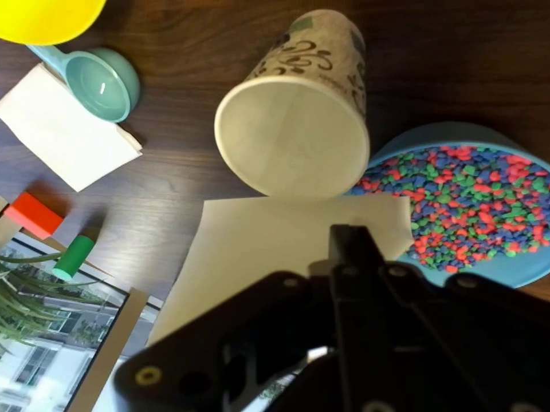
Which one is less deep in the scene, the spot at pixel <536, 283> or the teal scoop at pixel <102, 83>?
teal scoop at pixel <102, 83>
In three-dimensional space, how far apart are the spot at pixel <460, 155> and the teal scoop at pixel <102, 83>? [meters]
0.287
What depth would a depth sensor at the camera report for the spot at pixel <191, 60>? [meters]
0.342
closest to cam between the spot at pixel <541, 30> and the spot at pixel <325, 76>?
spot at pixel <325, 76>
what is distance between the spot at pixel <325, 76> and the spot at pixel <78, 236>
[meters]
0.497
